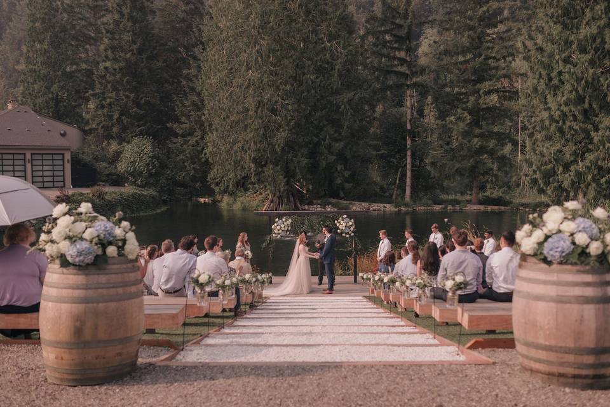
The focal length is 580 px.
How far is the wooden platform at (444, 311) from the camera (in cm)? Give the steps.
Edges: (431, 312), (457, 312)
Physical size ~ 30.8 cm
Apparent size = 457 - 431 = 26 px
Depth = focal length * physical size / apparent size = 580 * 30.8 / 26 = 687.1 cm
